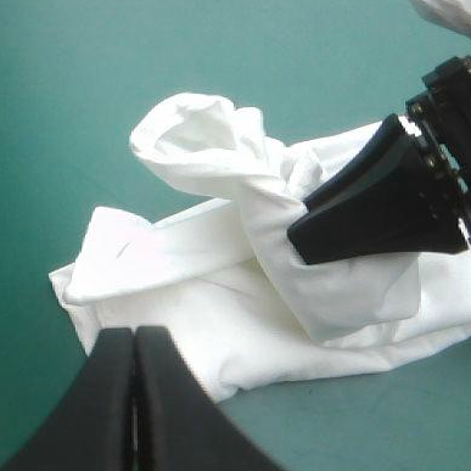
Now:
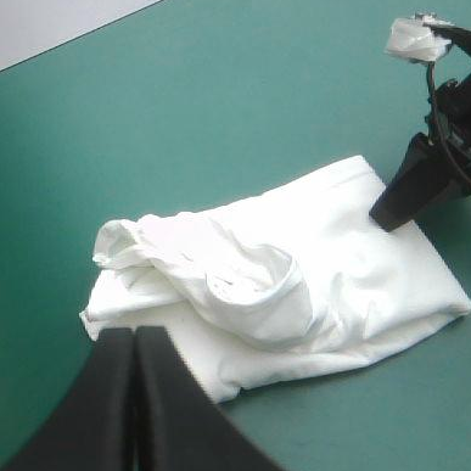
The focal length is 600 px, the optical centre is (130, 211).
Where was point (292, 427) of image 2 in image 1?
[295, 436]
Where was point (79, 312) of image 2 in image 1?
[51, 273]
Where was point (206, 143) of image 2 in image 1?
[219, 74]
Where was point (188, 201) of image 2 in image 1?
hidden
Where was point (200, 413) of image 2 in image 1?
on the gripper
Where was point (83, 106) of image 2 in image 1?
[68, 6]
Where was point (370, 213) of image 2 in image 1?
hidden
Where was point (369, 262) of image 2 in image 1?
hidden
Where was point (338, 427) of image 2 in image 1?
[348, 440]
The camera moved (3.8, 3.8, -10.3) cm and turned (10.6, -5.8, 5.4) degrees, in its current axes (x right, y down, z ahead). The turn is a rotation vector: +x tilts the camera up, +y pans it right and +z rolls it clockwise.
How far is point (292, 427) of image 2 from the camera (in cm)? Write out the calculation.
In image 1: (295, 436)
Lens distortion: small
Without the rotation = (295, 436) rotated by (-10.6, 5.8, -5.4) degrees = (411, 563)
Disparity in y = 563 - 427 = 136 px
Pixels from centre = 563 - 211 = 352 px
Depth = (focal length × move down - pixels from centre × move ahead) / disparity = (600 × 3.8 - 352 × (-10.3)) / 136 = (2280 - (-3625.6)) / 136 = 5905.6 / 136 = 43.4 cm
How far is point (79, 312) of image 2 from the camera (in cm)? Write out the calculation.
In image 1: (51, 273)
Lens distortion: small
Without the rotation = (51, 273) rotated by (-10.6, 5.8, -5.4) degrees = (122, 392)
Disparity in y = 392 - 312 = 80 px
Pixels from centre = 392 - 211 = 181 px
Depth = (focal length × move down - pixels from centre × move ahead) / disparity = (600 × 3.8 - 181 × (-10.3)) / 80 = (2280 - (-1864.3)) / 80 = 4144.3 / 80 = 51.8 cm
